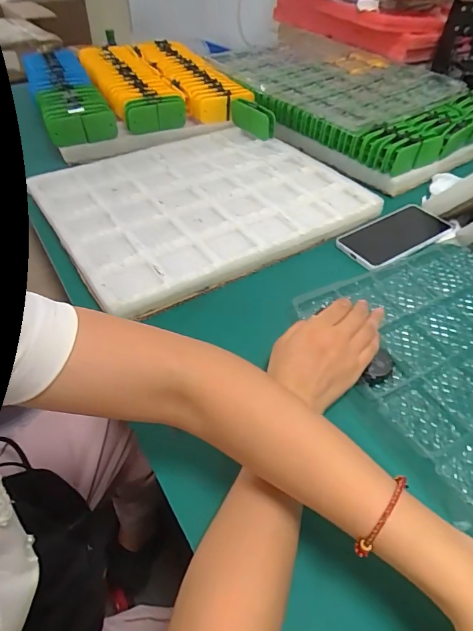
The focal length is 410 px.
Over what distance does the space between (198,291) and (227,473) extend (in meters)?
0.232

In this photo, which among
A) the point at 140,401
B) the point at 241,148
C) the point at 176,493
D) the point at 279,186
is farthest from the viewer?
the point at 241,148

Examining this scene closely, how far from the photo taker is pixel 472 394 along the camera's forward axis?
416 mm

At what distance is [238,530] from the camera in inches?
10.92

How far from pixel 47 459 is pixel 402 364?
461 mm

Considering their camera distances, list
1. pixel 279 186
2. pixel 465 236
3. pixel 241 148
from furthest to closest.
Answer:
pixel 241 148, pixel 279 186, pixel 465 236

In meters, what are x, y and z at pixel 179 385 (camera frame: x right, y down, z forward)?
(-0.036, 0.044, 0.262)

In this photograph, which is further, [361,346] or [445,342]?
[445,342]

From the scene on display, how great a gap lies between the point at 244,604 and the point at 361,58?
102.8cm

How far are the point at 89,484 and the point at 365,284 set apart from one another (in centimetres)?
46.4

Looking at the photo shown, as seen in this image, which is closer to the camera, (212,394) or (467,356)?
(212,394)

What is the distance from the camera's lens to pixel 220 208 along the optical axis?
23.20 inches

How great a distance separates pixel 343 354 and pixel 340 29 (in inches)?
37.31

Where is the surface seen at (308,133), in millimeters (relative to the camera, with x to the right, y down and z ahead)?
(131, -332, 755)

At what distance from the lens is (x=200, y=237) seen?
0.545 meters

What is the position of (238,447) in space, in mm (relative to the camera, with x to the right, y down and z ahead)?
(1, 85, 268)

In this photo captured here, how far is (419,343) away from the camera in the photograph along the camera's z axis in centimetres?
45.9

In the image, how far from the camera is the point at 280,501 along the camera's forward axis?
0.973 feet

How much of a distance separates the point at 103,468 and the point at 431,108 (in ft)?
2.640

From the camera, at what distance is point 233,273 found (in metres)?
0.515

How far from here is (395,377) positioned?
0.427 metres

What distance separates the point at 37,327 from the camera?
23.6cm

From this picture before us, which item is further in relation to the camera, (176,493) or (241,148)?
(241,148)
